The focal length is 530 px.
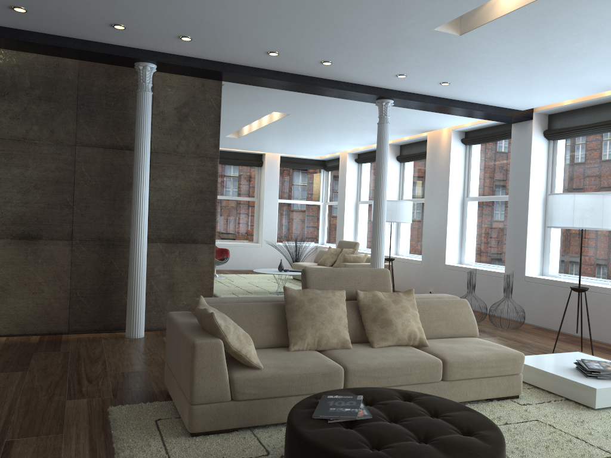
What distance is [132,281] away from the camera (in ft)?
18.3

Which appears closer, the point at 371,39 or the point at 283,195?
the point at 371,39

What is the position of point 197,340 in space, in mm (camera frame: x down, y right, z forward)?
(654, -633, 3092)

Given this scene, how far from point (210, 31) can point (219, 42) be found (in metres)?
0.27

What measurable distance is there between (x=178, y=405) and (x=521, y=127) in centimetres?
640

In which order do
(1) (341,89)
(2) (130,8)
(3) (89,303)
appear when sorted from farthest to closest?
(1) (341,89) → (3) (89,303) → (2) (130,8)

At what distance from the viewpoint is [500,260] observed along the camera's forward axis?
8440 millimetres

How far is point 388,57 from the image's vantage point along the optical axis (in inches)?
210

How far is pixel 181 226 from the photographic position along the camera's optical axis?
19.8 ft

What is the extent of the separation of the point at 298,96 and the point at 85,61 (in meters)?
2.73

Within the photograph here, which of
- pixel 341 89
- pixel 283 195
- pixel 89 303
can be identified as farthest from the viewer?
pixel 283 195

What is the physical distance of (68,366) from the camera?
4.46 m

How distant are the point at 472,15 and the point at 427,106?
2.49 metres

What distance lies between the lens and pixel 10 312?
5393mm

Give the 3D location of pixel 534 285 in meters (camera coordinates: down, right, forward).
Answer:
(0.79, 3.19, 7.37)

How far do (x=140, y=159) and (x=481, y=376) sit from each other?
12.8 ft

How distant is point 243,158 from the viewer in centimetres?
1356

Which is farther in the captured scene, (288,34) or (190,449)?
(288,34)

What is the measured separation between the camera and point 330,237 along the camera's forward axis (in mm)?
14154

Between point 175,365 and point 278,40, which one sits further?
point 278,40

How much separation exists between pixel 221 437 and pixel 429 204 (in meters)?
7.28

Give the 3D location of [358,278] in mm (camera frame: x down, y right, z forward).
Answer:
(399, 428, 4292)

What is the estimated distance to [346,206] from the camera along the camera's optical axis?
502 inches
